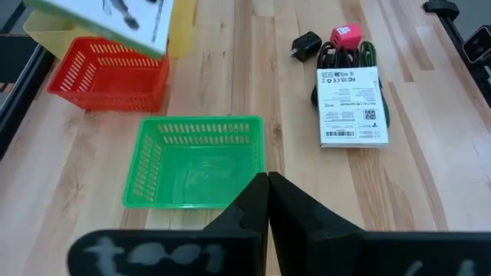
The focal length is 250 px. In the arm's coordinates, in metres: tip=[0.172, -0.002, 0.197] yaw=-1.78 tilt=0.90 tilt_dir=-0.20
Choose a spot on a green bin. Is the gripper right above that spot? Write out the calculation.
Green bin: at (198, 160)
Going straight down, the gripper lands at: (258, 251)
Gap right in the picture ~ -0.080 m
Gap up in the picture ~ 0.115 m
Picture right, in the arm's axes = (cos(yaw), sin(yaw)) = (cos(-1.78), sin(-1.78)) = (-0.208, -0.978)
Picture up, in the arm's axes = (-sin(yaw), cos(yaw)) = (0.978, -0.208)
Move = gap right * picture right + gap up * picture up = -0.080 * (-0.208, -0.978) + 0.115 * (0.978, -0.208) = (0.129, 0.054) m
New position = tip + move = (0.172, -0.002) + (0.129, 0.054) = (0.301, 0.052) m
Length of the move = sqrt(0.129**2 + 0.054**2) = 0.140 m
Lined up (within 0.02 m)? 0.140 >= 0.02, so no
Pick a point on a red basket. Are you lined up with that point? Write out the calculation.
Red basket: at (108, 79)
Going straight down, the gripper lands at: (258, 251)
Gap right in the picture ~ -0.245 m
Gap up in the picture ~ 0.263 m
Picture right, in the arm's axes = (cos(yaw), sin(yaw)) = (cos(-1.78), sin(-1.78)) = (-0.208, -0.978)
Picture up, in the arm's axes = (-sin(yaw), cos(yaw)) = (0.978, -0.208)
Move = gap right * picture right + gap up * picture up = -0.245 * (-0.208, -0.978) + 0.263 * (0.978, -0.208) = (0.308, 0.185) m
New position = tip + move = (0.172, -0.002) + (0.308, 0.185) = (0.480, 0.183) m
Length of the move = sqrt(0.308**2 + 0.185**2) = 0.359 m
Lined up (within 0.02 m)? 0.359 >= 0.02, so no
